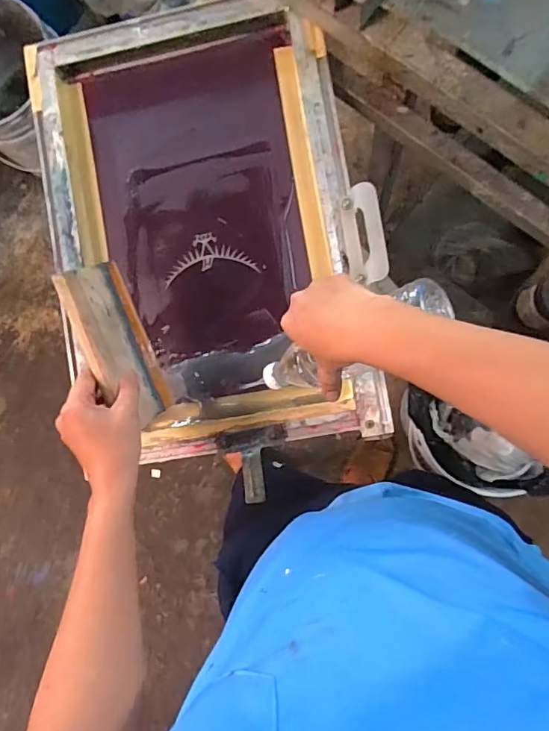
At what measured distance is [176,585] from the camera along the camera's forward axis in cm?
133.0

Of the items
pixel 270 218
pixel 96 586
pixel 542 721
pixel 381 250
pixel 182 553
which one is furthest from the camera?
pixel 182 553

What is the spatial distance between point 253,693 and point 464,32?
2.030 feet

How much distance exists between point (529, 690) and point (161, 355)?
0.537 meters

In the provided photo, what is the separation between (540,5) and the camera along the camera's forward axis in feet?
1.736

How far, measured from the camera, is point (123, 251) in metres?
0.693

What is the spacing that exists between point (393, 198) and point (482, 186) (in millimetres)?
516

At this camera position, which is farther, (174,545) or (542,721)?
(174,545)

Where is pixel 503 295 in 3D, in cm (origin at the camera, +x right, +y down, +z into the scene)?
(56.6, -17.1, 124.0)

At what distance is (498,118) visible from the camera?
1.909 ft

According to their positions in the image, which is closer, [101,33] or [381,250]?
[381,250]

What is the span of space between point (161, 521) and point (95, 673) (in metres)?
0.981

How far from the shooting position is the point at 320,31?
25.41 inches

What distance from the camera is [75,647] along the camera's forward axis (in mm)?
399

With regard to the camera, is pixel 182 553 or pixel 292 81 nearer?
pixel 292 81

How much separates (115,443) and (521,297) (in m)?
0.901

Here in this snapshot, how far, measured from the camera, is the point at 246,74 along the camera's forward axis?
67.9 centimetres

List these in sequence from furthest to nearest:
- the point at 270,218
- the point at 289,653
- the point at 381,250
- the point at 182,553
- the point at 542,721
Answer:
the point at 182,553 > the point at 270,218 > the point at 381,250 > the point at 289,653 > the point at 542,721

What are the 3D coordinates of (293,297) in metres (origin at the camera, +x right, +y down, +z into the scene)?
(0.018, -0.062, 0.467)

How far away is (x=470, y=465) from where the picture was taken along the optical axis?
0.974 meters

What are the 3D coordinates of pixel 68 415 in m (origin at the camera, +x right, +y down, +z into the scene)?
(-0.196, 0.048, 0.474)

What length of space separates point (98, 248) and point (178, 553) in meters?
0.943

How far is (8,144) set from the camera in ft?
4.001
